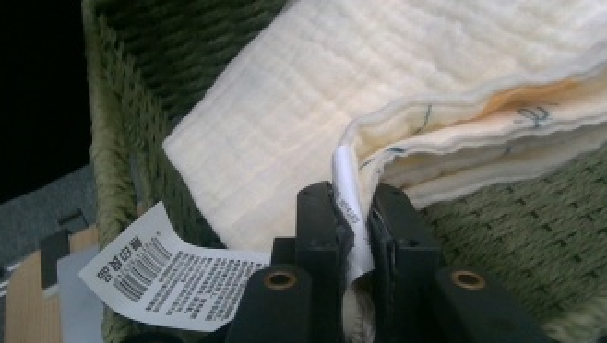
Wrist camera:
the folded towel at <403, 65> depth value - 15.0 cm.
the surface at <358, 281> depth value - 8.4 cm.
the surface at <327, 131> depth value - 15.2 cm.
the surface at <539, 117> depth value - 11.3 cm.
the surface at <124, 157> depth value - 15.7 cm.
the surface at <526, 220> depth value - 22.4 cm.
